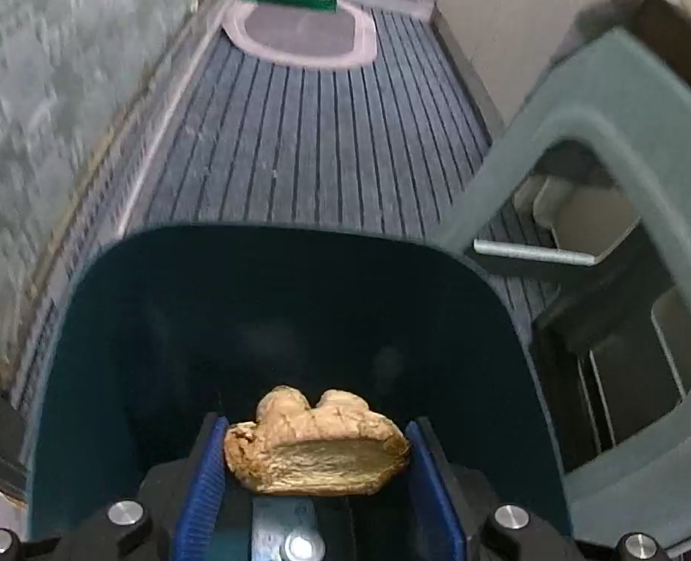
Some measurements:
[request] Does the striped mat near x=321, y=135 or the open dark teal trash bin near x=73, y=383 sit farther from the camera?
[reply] the striped mat
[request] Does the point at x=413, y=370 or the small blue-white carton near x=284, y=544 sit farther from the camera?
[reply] the small blue-white carton near x=284, y=544
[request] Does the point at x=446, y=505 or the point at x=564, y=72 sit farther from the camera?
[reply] the point at x=564, y=72
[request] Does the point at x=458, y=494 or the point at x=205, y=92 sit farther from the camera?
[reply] the point at x=205, y=92
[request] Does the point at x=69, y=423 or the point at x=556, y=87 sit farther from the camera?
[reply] the point at x=556, y=87
